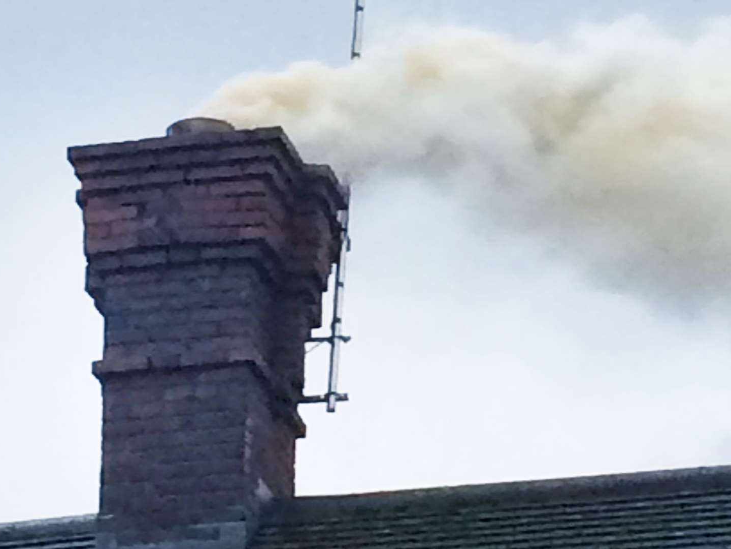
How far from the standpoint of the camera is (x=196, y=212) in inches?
590

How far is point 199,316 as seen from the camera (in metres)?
14.8

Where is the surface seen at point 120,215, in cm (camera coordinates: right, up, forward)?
(-143, 34, 1514)

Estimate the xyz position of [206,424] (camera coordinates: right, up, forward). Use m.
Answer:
(-0.89, -0.84, 14.58)

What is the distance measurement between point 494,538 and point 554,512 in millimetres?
388

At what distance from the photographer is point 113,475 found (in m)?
14.6

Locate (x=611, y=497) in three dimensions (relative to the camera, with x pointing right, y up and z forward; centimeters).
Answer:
(134, -121, 1412)

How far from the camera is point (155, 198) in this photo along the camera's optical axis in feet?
49.6

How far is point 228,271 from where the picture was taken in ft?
48.9

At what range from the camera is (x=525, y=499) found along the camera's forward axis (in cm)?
1427

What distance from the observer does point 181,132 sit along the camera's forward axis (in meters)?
15.7

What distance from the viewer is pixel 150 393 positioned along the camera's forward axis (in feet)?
48.4

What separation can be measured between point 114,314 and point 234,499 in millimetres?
1379

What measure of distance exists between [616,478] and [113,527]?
2.80 m

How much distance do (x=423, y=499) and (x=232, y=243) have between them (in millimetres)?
1855

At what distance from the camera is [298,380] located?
1545cm

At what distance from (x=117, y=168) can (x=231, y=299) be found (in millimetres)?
1072

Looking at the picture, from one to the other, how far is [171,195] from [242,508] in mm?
1947
